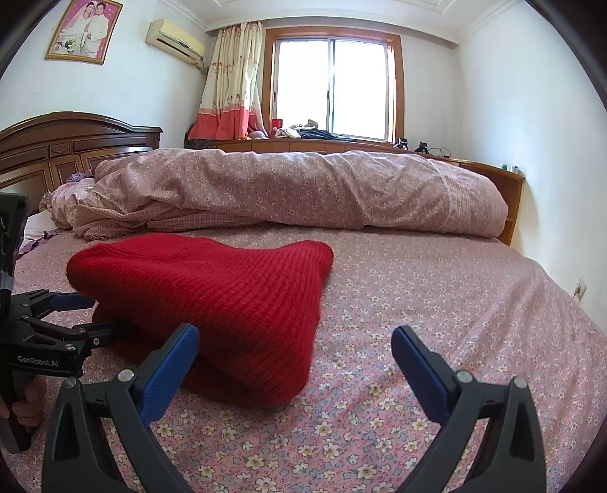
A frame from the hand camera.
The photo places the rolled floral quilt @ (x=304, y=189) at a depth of 46.0 centimetres.
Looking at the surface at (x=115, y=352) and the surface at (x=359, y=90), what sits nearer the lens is the surface at (x=115, y=352).
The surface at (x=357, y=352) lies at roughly 19.3 centimetres from the camera.
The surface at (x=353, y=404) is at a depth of 14.2 centimetres.
